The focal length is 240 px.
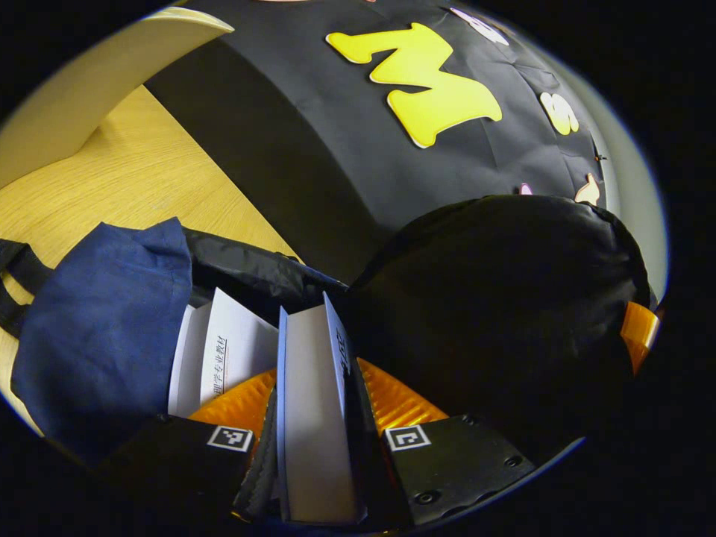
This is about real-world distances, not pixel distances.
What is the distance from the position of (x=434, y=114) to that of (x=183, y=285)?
20.40 inches

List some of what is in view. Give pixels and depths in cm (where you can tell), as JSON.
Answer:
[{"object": "open schoolbag", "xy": [104, 328]}, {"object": "book", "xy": [311, 418], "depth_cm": 9.0}]

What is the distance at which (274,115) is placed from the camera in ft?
1.020

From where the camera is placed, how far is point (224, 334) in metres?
0.126

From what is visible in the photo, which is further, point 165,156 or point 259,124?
point 259,124

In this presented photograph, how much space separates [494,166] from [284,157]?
0.470 m

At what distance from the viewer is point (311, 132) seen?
349 millimetres

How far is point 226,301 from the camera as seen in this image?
14.2cm

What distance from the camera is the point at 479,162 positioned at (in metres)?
0.446

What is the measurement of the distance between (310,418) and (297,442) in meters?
0.015

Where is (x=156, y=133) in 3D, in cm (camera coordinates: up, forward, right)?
(24.5, 20.7, -29.2)

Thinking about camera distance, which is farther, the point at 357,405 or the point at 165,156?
the point at 165,156

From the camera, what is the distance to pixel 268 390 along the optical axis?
103 millimetres

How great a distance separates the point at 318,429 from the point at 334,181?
42.8cm

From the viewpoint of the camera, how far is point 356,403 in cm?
9.7

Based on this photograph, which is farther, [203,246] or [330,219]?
[330,219]

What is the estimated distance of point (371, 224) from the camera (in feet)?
1.615

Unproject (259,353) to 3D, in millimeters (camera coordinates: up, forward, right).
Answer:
(-65, 143, -65)
